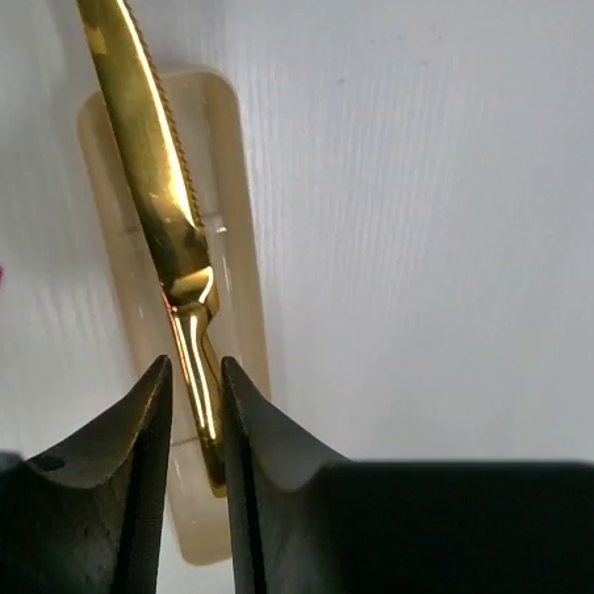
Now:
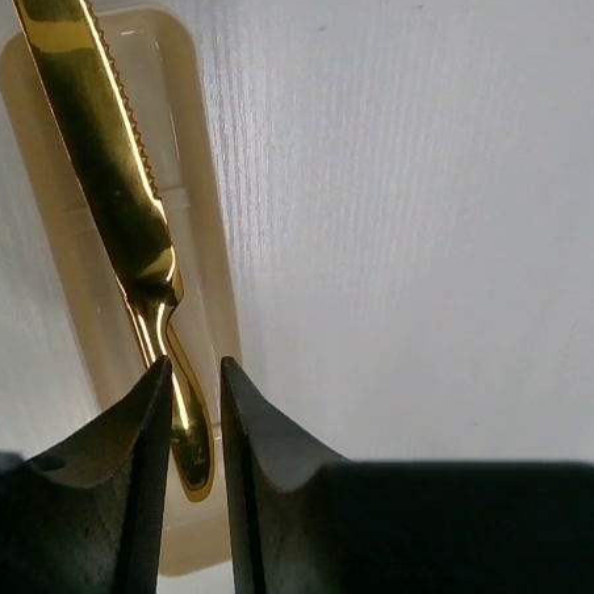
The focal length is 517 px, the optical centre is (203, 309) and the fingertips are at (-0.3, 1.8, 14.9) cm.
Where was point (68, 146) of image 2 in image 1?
[129, 179]
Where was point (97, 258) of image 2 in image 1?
[147, 275]
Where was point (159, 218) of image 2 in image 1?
[200, 241]
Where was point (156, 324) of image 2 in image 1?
[191, 334]
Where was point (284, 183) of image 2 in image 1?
[306, 211]
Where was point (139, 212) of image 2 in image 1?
[188, 237]
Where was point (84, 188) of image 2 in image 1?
[139, 214]
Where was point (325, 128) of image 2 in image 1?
[342, 164]
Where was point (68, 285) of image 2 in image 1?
[121, 299]
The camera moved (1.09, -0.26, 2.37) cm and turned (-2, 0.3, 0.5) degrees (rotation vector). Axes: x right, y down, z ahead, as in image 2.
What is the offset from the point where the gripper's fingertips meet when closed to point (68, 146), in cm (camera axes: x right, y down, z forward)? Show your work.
Same point in image 1: (129, 179)
Lens distortion: small
With the camera's turn undone = (129, 179) rotated by (2, -0.3, -0.5) degrees = (124, 160)
Parallax in x = 124 - 68 = 56 px
Pixels from centre = 124 - 203 = -79 px
Depth = (focal length · move right - pixels from centre · move ahead) / parallax = (517 · 1.09 - (-79) · 2.37) / 56 = (563.53 - (-187.23)) / 56 = 750.76 / 56 = 13.4 cm
Right of the camera = (x - centre x) · depth / focal length = (68 - 203) · 13.4 / 517 = -3.5 cm
Down from the camera = (y - centre y) · depth / focal length = (146 - 309) · 13.4 / 517 = -4.2 cm
From the fingertips = (right, down, depth) - fingertips = (-3.5, -4.2, 13.4) - (-0.3, 1.8, 14.9) = (-3.2, -6.0, -1.5) cm
Would the fingertips close on that exact spot? no
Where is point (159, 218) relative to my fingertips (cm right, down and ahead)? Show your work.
Same point in image 1: (200, 241)
Lens distortion: small
With the camera's turn undone = (200, 241) rotated by (2, -0.3, -0.5) degrees = (197, 223)
Parallax in x = 197 - 159 = 38 px
Pixels from centre = 197 - 203 = -6 px
Depth = (focal length · move right - pixels from centre · move ahead) / parallax = (517 · 1.09 - (-6) · 2.37) / 38 = (563.53 - (-14.22)) / 38 = 577.75 / 38 = 15.2 cm
Right of the camera = (x - centre x) · depth / focal length = (159 - 203) · 15.2 / 517 = -1.3 cm
Down from the camera = (y - centre y) · depth / focal length = (218 - 309) · 15.2 / 517 = -2.7 cm
From the fingertips = (right, down, depth) - fingertips = (-1.3, -2.7, 15.2) - (-0.3, 1.8, 14.9) = (-1.0, -4.5, 0.3) cm
Would the fingertips close on that exact spot? no
